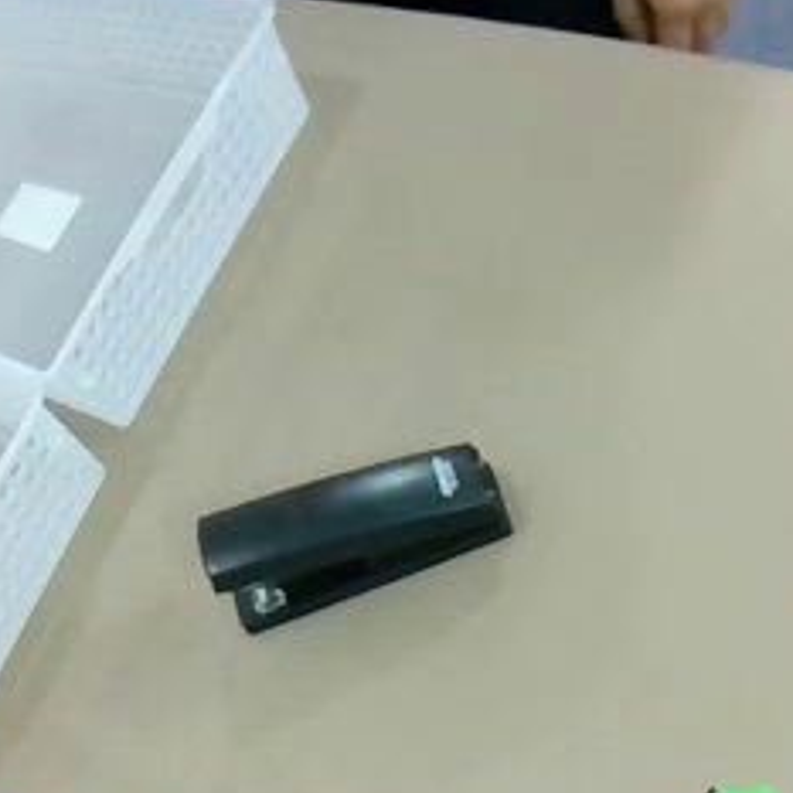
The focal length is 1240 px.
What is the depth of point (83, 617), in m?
0.547
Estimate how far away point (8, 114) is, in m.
0.702
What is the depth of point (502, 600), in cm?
47.7
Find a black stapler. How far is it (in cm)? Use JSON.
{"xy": [290, 553], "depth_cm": 46.4}
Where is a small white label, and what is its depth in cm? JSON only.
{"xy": [42, 212], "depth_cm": 65.8}
